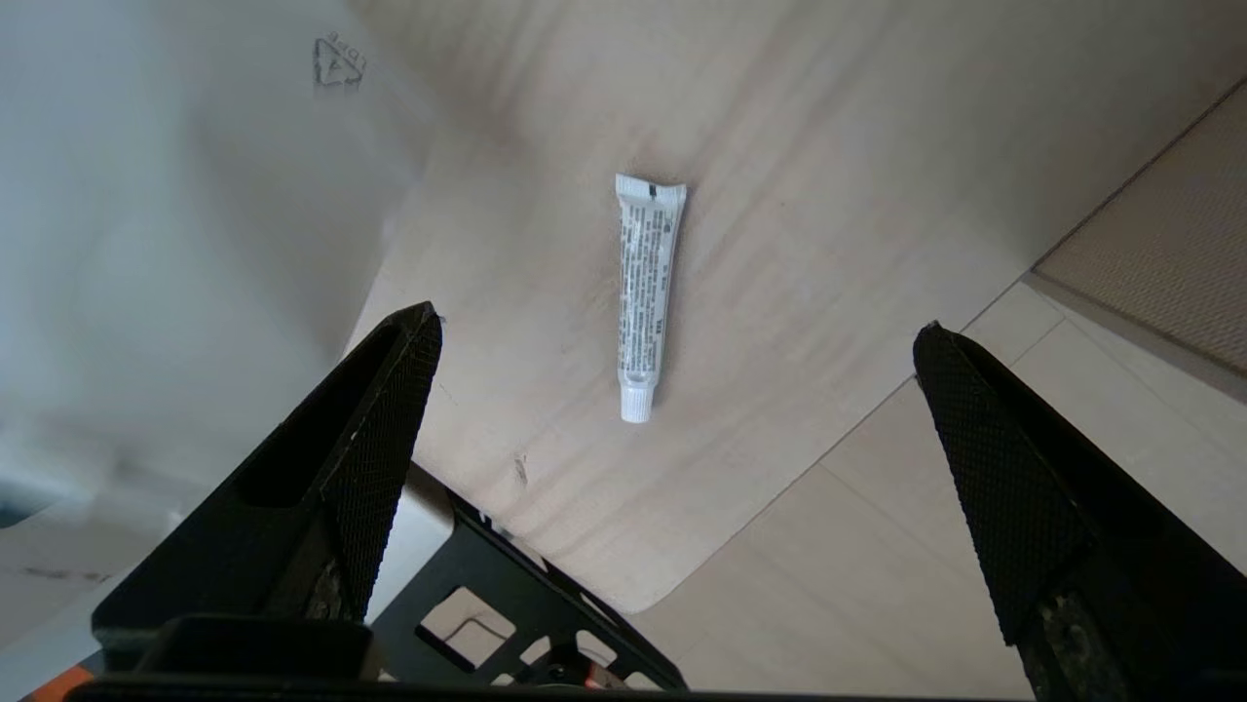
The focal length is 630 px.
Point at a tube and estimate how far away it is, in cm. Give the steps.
Pixel: (644, 292)
Endpoints: (651, 181), (651, 410)
Size in pixels = 410 - 181 = 229 px
Real size ≈ 6.9 cm
Distance from the camera = focal length · real size / size in pixels = 630 · 6.9 / 229 = 19.0 cm
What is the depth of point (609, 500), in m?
0.212
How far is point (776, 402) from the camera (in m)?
0.193
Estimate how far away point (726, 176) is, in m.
0.175
